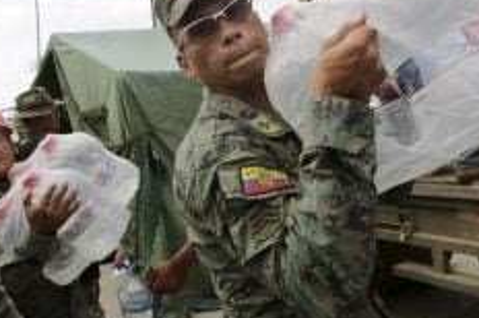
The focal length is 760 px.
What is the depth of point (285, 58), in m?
1.187
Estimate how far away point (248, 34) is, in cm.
130.4
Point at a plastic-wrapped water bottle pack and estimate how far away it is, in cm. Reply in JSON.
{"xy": [416, 54], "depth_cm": 118.4}
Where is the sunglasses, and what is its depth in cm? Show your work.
Pixel: (213, 21)
Opposite edges: (178, 42), (250, 1)
Size in pixels = √((250 − 178)² + (42 − 1)²) = 83 px
True size ≈ 14.3 cm
Depth = focal length × true size / size in pixels = 760 × 14.3 / 83 = 130.9 cm
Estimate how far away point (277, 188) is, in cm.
113.8
